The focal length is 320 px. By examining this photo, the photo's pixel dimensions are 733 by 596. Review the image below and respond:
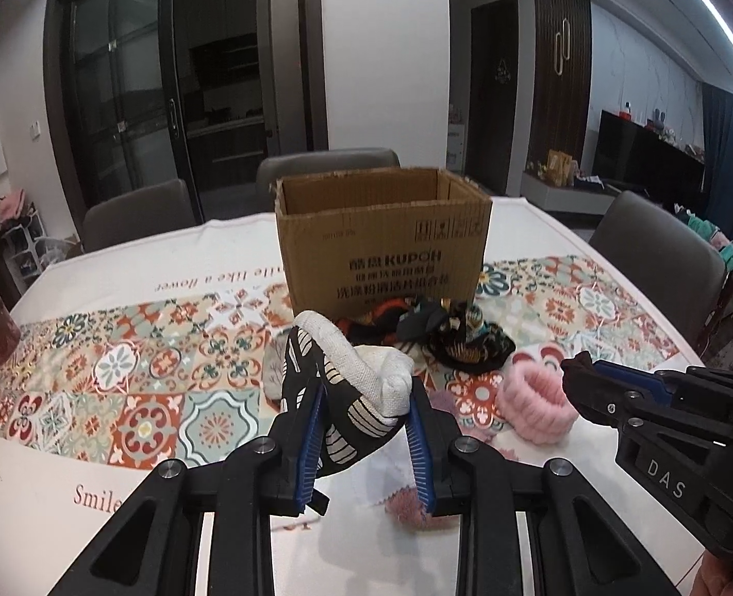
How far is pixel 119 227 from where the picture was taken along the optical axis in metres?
0.644

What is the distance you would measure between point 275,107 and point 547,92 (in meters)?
2.131

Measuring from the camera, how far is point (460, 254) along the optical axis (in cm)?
34.6

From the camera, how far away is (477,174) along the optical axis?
3208 mm

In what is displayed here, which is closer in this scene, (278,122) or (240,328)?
(240,328)

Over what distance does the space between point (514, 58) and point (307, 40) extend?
2.131m

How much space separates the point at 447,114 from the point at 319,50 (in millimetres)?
675

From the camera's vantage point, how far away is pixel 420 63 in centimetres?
115.4

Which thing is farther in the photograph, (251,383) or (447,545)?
(251,383)

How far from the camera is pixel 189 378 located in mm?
319

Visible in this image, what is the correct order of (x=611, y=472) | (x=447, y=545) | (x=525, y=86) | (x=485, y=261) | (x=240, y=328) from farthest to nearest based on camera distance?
(x=525, y=86)
(x=485, y=261)
(x=240, y=328)
(x=611, y=472)
(x=447, y=545)

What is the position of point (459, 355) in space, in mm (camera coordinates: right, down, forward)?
(93, 58, 305)

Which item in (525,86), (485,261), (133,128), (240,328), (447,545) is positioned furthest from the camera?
(525,86)

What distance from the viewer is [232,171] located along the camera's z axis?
9.858 ft

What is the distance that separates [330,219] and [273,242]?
0.316 m

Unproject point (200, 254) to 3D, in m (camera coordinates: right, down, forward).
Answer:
(-0.324, -0.087, 0.555)

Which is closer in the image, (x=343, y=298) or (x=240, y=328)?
(x=343, y=298)

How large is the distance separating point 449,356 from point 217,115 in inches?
147.91

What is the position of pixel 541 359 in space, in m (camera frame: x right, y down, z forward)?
(0.207, 0.071, 0.330)

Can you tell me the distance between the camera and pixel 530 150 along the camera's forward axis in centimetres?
221.5

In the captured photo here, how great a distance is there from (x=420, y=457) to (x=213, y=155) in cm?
359.5

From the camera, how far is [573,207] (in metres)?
2.122

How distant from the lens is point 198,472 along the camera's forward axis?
65 millimetres
